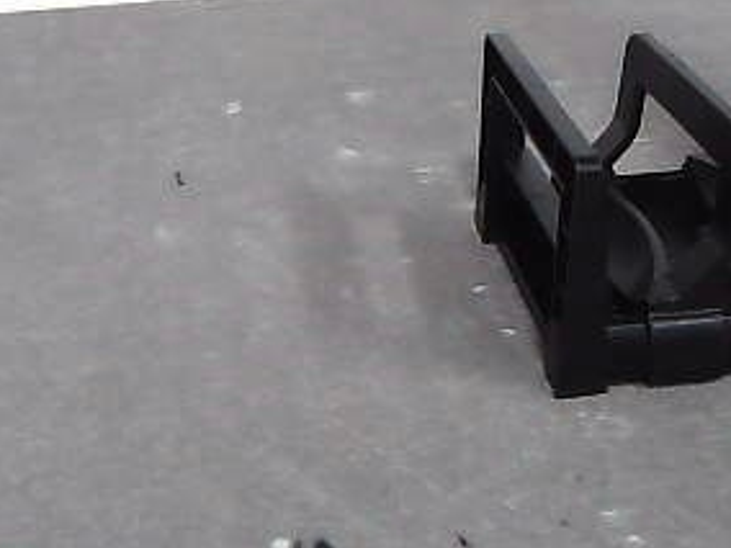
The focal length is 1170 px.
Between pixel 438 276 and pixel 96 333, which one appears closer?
pixel 96 333

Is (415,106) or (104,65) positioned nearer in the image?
(415,106)

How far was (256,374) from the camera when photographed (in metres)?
0.38

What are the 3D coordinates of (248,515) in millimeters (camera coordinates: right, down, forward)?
(-32, 67, 317)

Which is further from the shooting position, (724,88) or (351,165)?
(724,88)

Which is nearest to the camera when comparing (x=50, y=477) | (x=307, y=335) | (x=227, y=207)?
(x=50, y=477)

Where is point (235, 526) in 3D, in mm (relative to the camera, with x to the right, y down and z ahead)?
(-35, 69, 313)

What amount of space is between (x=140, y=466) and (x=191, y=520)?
0.03m

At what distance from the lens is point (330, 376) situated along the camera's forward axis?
1.234 feet

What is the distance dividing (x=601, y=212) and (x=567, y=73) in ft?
0.97

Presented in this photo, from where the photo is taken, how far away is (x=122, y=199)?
1.632ft

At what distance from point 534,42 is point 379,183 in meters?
0.20

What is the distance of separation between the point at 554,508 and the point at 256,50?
1.350 ft

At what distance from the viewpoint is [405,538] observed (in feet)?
1.01

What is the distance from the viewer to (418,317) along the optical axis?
40.8cm

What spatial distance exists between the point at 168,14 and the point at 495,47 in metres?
0.36

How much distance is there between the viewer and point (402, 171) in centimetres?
51.7

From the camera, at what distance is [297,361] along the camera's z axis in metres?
0.39

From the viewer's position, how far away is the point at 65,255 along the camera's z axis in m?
0.45

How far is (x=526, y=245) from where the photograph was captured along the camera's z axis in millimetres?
418

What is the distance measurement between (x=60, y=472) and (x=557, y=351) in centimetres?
15.5

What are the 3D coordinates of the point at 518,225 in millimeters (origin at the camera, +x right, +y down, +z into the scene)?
(55, -17, 426)

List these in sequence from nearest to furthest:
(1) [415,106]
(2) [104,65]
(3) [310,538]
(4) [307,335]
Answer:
(3) [310,538], (4) [307,335], (1) [415,106], (2) [104,65]
